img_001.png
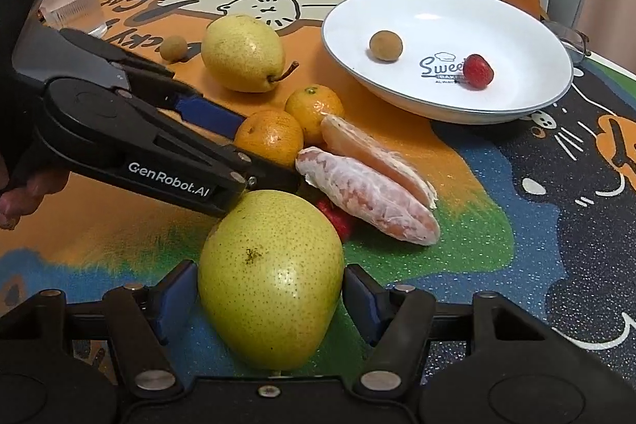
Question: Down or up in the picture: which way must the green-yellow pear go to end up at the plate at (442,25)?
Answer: Up.

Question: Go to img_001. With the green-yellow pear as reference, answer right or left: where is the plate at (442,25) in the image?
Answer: Right.

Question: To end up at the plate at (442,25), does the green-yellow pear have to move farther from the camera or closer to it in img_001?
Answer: Farther.

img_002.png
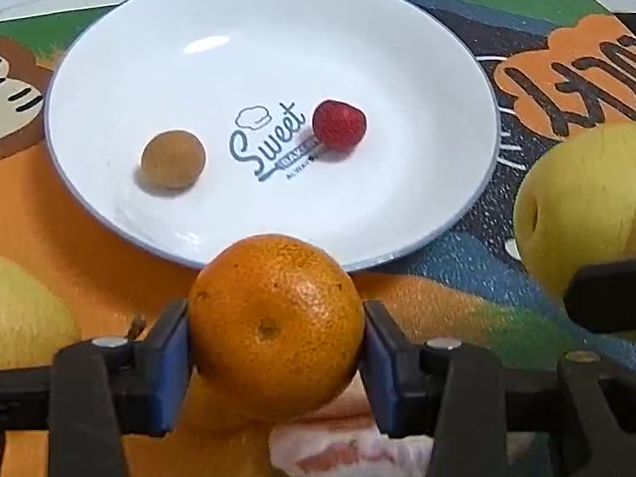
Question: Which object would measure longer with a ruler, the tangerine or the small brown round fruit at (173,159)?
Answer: The tangerine.

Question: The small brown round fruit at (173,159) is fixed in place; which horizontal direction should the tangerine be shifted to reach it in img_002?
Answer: Left.

